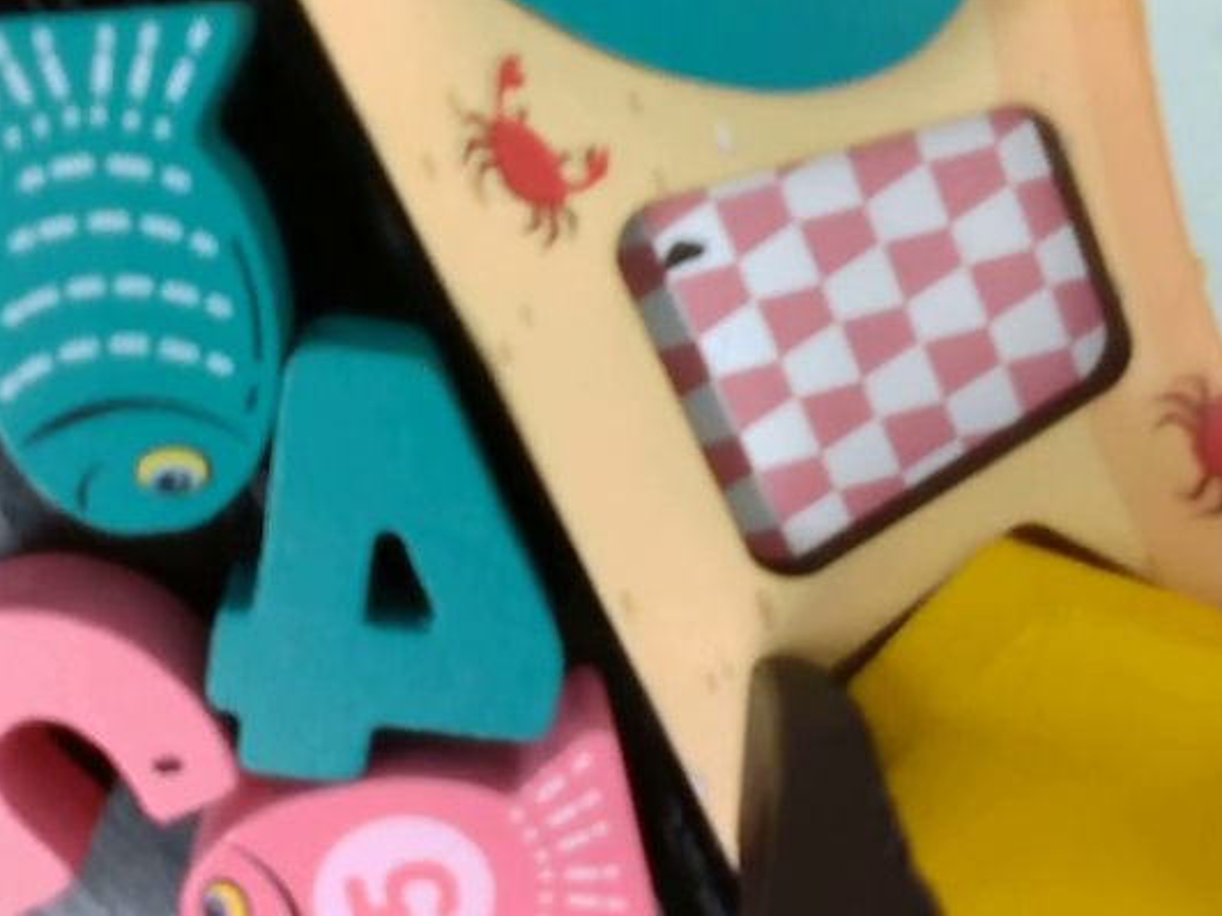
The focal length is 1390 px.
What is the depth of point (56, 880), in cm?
11.5
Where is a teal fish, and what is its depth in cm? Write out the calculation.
Location: (125, 265)
Opposite edges: (80, 15), (151, 533)
Apparent size = √((151 − 80)² + (533 − 15)²) = 523 px
Real size ≈ 3.8 cm
Distance = focal length × real size ÷ apparent size = 1390 × 3.8 ÷ 523 = 10.1 cm
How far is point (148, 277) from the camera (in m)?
0.098
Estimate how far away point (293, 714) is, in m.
0.111
